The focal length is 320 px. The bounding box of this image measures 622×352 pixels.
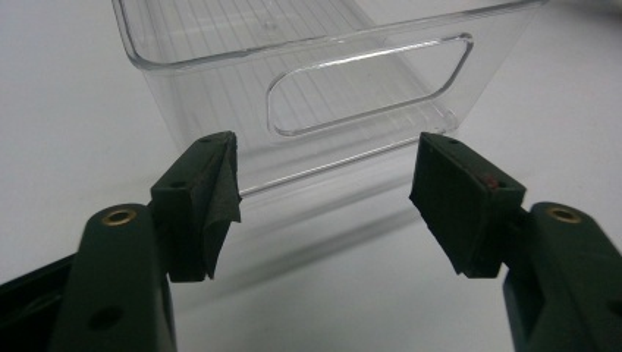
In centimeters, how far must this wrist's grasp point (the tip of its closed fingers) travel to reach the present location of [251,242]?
6.0

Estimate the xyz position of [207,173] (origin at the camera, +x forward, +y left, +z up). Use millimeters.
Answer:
(83, 27, 1)

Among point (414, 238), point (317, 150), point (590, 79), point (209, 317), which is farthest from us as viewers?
point (590, 79)

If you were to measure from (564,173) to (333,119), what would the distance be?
136 millimetres

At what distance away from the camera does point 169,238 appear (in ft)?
0.25

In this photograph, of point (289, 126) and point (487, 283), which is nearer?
point (487, 283)

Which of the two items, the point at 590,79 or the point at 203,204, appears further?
the point at 590,79

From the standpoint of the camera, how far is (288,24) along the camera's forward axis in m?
0.23

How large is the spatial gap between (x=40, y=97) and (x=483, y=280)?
25.3cm

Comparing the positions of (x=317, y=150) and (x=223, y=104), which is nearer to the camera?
(x=223, y=104)

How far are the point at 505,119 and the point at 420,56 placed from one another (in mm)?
73

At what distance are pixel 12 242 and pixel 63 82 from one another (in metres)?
0.10

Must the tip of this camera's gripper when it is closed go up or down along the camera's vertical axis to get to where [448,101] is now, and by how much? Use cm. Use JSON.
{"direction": "up", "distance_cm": 3.3}

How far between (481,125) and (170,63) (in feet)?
0.60

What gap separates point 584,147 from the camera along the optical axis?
193mm

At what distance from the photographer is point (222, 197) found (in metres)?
0.09

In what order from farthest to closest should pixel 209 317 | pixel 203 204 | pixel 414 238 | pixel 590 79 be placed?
pixel 590 79
pixel 414 238
pixel 209 317
pixel 203 204

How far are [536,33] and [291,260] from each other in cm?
27.5

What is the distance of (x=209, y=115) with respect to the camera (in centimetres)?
10.3

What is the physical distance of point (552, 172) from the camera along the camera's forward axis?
181 millimetres

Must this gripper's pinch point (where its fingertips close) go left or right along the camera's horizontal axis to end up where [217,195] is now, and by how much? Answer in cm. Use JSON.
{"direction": "left", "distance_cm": 3.1}

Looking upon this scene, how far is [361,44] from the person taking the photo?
10.6 cm

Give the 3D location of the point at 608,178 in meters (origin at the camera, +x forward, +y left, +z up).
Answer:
(0.181, -0.170, -0.001)

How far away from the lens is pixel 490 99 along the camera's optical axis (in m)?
0.21

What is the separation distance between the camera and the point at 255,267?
139mm

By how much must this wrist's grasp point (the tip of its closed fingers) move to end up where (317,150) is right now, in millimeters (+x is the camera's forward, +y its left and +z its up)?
(66, 1, 10)

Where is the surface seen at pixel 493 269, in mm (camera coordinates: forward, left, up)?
(83, -48, -24)
